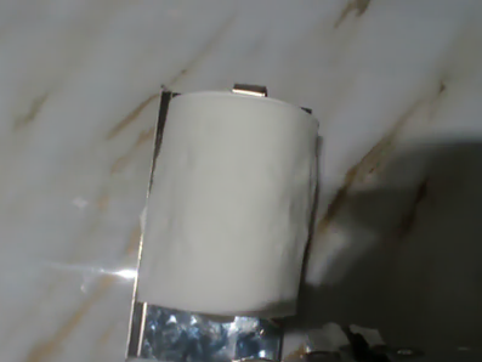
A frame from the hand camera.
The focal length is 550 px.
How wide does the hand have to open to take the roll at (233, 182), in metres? Around 0.085 m, I'd say.
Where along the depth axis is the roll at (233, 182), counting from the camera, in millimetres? 263 mm, roughly.
